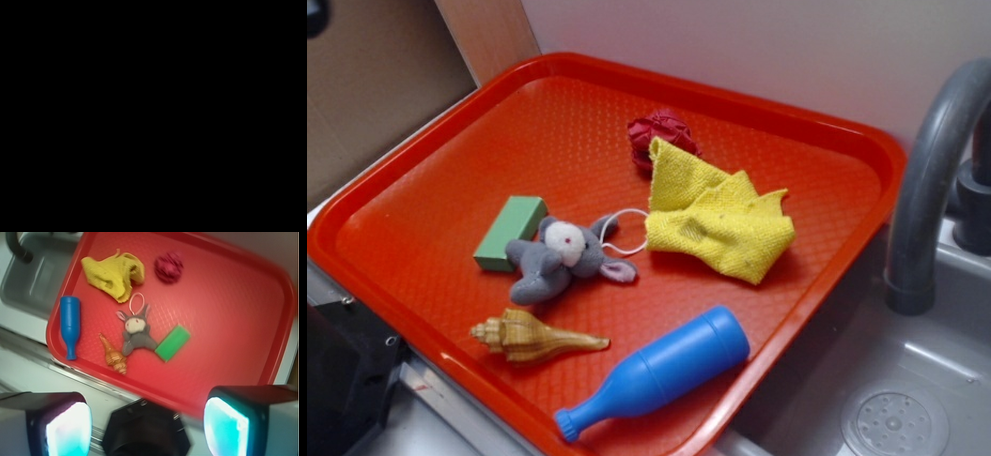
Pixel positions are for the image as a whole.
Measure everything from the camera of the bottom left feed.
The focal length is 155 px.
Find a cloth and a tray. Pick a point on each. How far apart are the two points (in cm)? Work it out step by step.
Cloth: pixel (113, 274), depth ≈ 26.1 cm
Tray: pixel (243, 339), depth ≈ 26.5 cm
Offset in the image plane ≈ 25.4 cm
Depth offset = 26.5 - 26.1 = 0.4 cm
Distance = √(offset in the image plane² + depth offset²) = √(25.4² + 0.4²) = 25.4 cm
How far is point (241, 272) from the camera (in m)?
0.26
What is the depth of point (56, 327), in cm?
27.9
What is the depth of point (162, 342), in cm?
26.2
